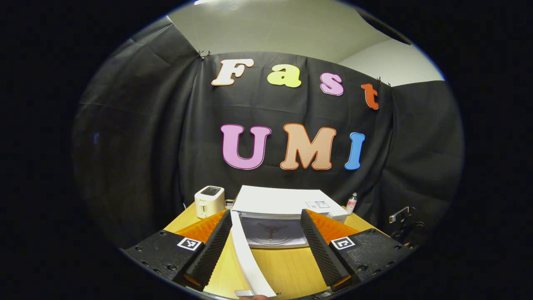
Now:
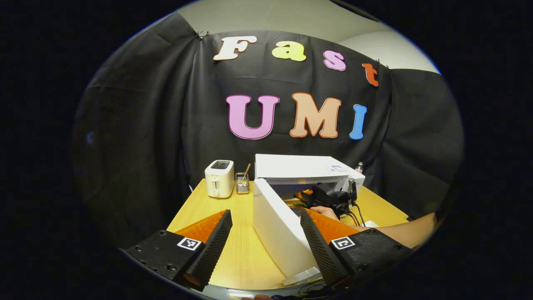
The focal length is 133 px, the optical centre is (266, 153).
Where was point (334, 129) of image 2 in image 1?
[328, 161]
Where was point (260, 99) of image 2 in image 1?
[252, 130]
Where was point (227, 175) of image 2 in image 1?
[214, 201]
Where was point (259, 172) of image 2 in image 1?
[234, 206]
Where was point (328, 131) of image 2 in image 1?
[321, 163]
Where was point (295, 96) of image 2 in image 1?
[286, 127]
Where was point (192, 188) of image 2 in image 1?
[186, 206]
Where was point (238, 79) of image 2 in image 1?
[233, 108]
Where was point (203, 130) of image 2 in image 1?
[198, 156]
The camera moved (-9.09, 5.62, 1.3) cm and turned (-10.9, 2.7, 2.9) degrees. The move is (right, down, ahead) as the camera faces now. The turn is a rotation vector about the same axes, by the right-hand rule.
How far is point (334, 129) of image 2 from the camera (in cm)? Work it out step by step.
Same point in image 1: (328, 161)
Lens distortion: too large to triangulate
Depth by eye ≈ 78.8 cm
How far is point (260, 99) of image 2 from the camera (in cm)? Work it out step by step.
Same point in image 1: (252, 130)
Lens distortion: too large to triangulate
Depth by eye ≈ 70.1 cm
